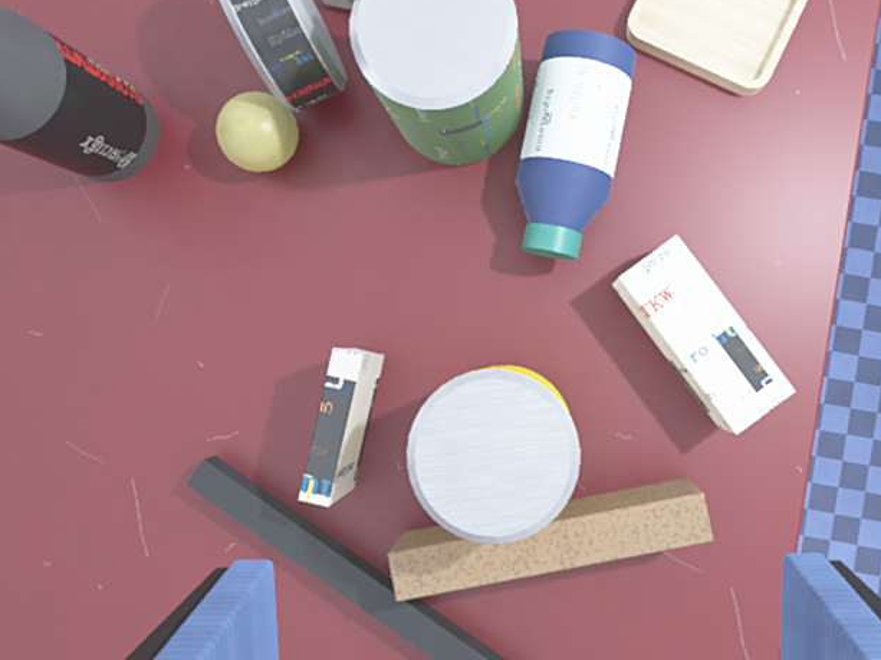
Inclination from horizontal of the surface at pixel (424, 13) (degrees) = 0°
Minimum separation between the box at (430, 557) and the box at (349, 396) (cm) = 3.7cm
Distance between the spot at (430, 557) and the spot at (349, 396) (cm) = 8.9cm
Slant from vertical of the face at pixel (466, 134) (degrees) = 0°
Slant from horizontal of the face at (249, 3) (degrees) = 8°
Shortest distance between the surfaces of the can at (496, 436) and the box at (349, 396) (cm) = 3.9cm
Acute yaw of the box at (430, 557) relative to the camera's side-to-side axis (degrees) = 11°
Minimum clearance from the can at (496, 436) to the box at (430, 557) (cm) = 0.7cm
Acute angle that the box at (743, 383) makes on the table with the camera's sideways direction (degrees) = 54°
